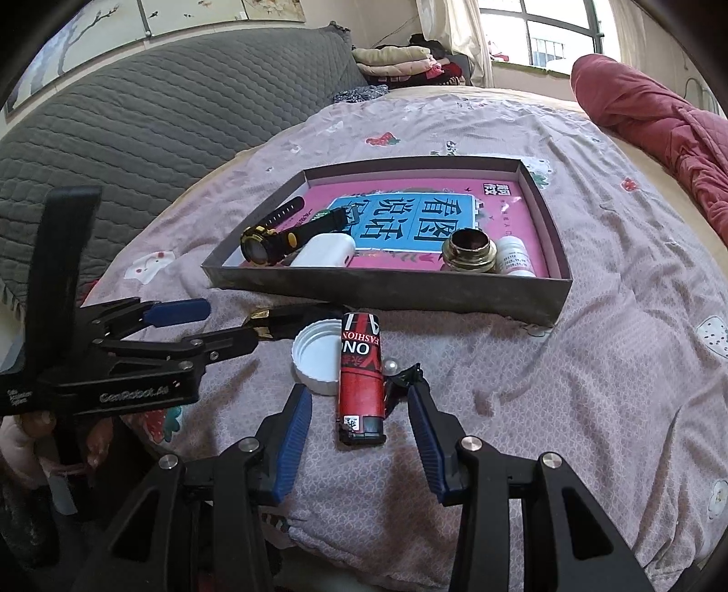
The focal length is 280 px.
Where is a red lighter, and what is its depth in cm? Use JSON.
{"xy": [361, 374], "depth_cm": 14.6}
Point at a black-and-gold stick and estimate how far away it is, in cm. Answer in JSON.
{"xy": [282, 321], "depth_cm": 20.0}
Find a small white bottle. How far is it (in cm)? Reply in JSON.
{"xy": [514, 262], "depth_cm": 15.0}
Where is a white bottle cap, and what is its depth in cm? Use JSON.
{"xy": [316, 355], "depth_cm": 17.7}
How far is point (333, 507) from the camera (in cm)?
11.7
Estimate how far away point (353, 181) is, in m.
0.352
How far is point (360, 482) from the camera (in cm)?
11.6
